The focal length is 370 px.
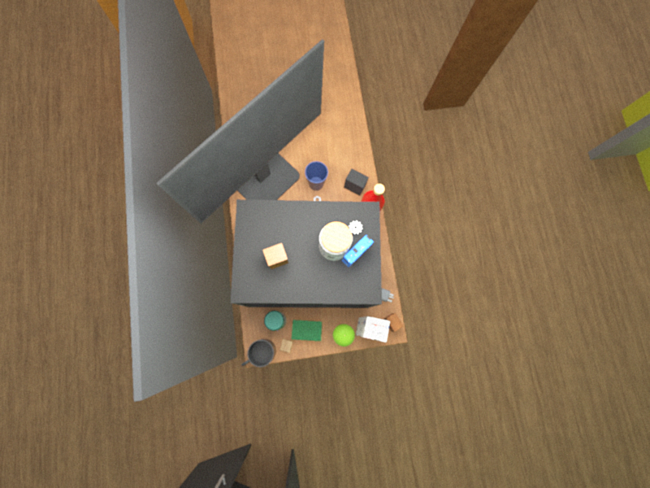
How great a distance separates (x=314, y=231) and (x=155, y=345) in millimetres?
561

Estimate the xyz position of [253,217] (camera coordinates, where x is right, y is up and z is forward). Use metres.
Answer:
(-0.211, 0.079, 1.108)

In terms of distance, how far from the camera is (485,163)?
2470mm

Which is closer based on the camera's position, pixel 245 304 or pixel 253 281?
pixel 253 281

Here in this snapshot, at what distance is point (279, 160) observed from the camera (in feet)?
4.773

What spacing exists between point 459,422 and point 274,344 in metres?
1.416

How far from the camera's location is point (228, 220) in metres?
2.327

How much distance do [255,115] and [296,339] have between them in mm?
739

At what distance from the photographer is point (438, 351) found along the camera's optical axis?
220.5cm

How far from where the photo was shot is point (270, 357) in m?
1.306

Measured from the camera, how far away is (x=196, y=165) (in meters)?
0.974

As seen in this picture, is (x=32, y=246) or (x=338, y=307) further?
(x=32, y=246)

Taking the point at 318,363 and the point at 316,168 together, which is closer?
the point at 316,168

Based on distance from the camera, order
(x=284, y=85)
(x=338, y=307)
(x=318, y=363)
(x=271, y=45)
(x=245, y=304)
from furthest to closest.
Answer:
(x=318, y=363) → (x=271, y=45) → (x=338, y=307) → (x=245, y=304) → (x=284, y=85)

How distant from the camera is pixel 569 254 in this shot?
2.359 metres

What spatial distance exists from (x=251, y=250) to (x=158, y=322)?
35.5 cm

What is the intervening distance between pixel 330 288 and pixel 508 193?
6.092ft

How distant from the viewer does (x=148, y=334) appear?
1032 millimetres

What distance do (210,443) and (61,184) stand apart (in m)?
1.815

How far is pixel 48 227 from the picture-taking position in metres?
2.277

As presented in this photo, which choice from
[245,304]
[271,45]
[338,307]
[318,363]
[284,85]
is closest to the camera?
[284,85]

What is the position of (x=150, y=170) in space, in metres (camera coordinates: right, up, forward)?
(-0.568, 0.240, 1.215)

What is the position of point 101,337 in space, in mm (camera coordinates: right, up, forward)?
(-1290, -538, 2155)
